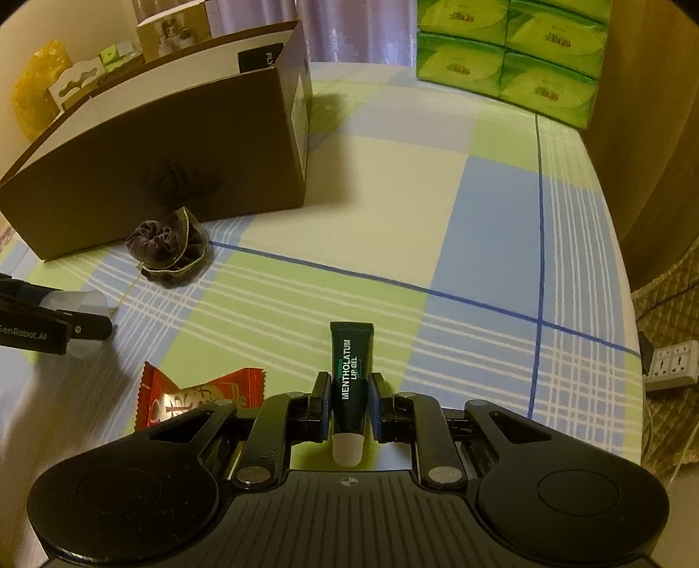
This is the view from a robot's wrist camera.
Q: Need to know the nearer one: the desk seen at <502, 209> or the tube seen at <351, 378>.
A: The tube.
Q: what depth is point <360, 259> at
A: 22.0 centimeters or so.
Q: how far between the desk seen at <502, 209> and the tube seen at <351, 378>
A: I'd say 19.1 centimeters.
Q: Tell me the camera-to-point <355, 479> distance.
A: I'd say 5.7 centimeters.
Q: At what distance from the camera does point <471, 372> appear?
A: About 17.1 centimeters from the camera.
